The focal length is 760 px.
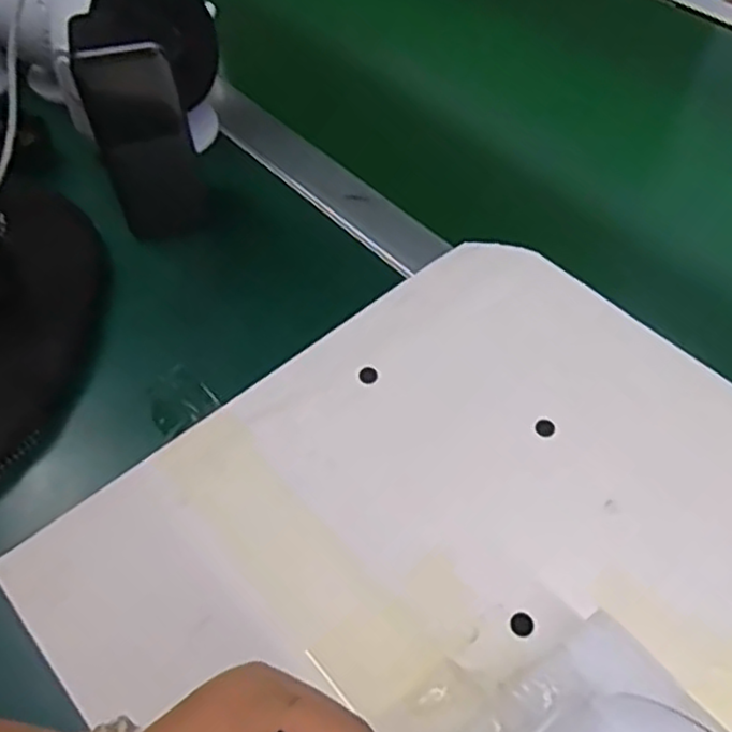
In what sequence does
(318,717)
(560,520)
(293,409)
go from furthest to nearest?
(293,409) → (560,520) → (318,717)

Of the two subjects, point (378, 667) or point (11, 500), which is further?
point (11, 500)

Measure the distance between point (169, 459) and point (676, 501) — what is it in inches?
10.28

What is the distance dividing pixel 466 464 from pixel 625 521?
0.084 m

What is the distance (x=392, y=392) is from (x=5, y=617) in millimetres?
218

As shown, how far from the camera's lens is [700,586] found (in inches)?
13.73

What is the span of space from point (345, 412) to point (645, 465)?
0.526ft

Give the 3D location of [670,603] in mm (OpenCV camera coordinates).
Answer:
(140, 109, 344)

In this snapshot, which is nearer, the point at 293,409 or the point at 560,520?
the point at 560,520

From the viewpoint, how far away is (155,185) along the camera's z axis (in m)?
0.494

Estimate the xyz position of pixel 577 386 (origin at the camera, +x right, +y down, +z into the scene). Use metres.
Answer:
(0.119, 0.012, 0.419)

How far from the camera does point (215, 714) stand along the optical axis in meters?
0.215

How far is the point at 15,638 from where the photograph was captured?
0.360 metres

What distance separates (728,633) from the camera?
13.12 inches

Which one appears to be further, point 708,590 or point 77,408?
point 77,408

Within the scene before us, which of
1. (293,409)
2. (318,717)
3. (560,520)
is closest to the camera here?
(318,717)

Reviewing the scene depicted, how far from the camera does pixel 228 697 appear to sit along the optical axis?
0.219 m

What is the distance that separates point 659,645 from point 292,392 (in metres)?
0.221

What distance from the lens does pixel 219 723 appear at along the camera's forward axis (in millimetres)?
212

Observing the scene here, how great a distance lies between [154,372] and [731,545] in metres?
0.318

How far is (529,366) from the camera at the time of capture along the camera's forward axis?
42.6 cm

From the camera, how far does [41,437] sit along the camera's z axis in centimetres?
42.7

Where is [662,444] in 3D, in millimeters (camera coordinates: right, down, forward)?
(158, 42, 397)
